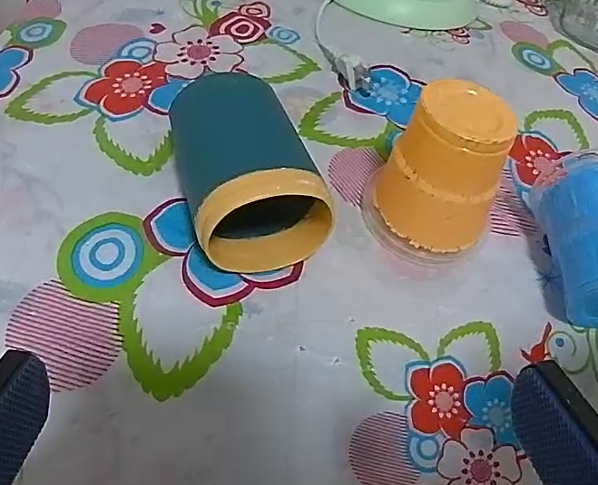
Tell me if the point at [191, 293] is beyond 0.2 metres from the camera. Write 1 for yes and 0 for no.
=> 1
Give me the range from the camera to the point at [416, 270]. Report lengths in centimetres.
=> The depth is 30 centimetres.
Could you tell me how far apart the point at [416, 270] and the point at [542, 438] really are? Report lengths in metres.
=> Estimated: 0.20 metres.
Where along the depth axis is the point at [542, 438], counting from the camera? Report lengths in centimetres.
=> About 10 centimetres from the camera.
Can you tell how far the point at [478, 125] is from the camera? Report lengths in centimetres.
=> Depth: 26 centimetres.
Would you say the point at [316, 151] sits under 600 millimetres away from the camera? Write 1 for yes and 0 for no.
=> 1
